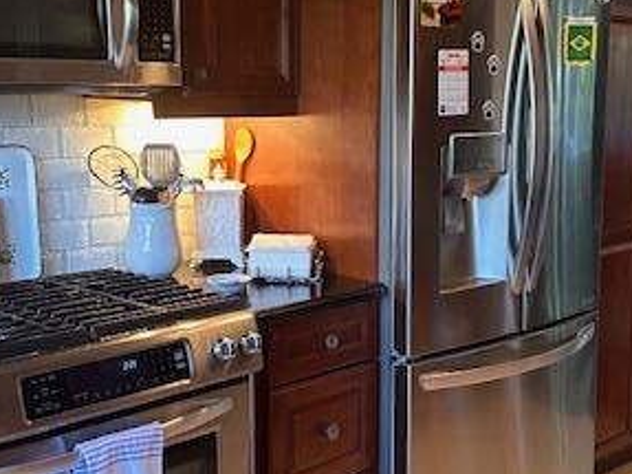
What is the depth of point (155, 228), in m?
2.436
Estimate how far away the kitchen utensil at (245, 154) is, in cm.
276.6
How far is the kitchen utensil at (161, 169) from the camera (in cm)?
248.0
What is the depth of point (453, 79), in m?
2.396
